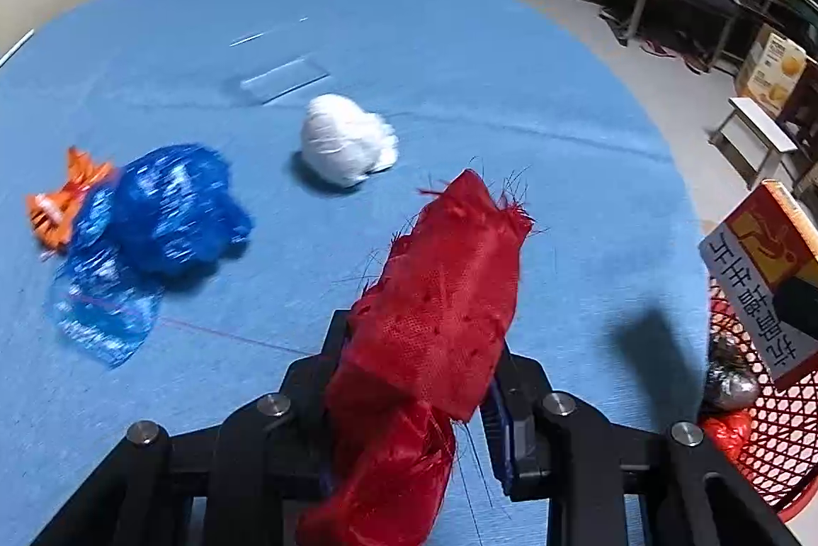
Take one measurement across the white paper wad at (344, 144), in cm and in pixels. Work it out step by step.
True size ≈ 5.1 cm
Edges: (324, 181), (364, 110)
Size in the image = √((364 - 324)² + (181 - 110)²) = 81 px
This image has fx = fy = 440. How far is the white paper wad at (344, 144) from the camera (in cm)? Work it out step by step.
Depth = focal length · true size / size in the image = 440 · 5.1 / 81 = 27.7 cm
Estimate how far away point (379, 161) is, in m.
0.29
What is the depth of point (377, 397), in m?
0.08
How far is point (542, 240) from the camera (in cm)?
26.5
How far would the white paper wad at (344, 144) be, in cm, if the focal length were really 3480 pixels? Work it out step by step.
Depth = focal length · true size / size in the image = 3480 · 5.1 / 81 = 219.1 cm
